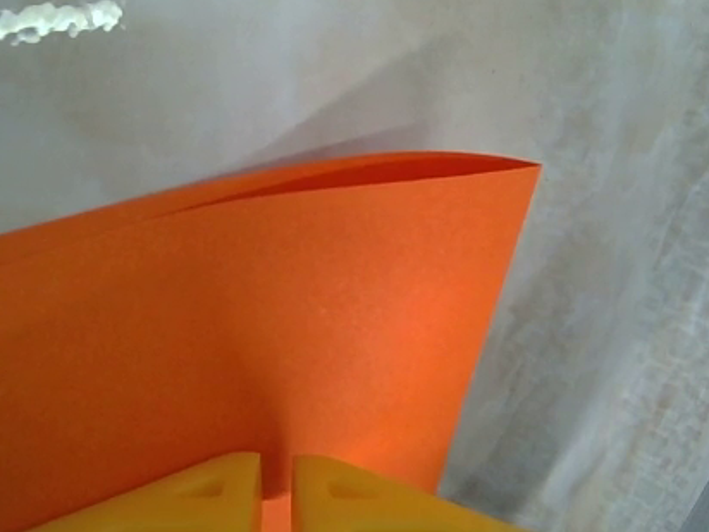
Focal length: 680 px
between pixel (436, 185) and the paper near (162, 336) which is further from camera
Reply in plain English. Pixel (436, 185) is further.
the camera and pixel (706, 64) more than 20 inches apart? no
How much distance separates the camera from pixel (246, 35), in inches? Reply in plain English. Close to 2.8 inches.
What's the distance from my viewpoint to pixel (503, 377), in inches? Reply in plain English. It's 6.2 inches away.
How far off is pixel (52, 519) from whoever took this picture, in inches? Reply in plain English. 2.7 inches.
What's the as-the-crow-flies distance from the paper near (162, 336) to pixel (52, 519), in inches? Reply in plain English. About 0.9 inches.
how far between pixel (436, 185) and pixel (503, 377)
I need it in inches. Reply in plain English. Straight line: 2.7 inches.
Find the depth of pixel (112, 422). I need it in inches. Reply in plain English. Its depth is about 2.8 inches.
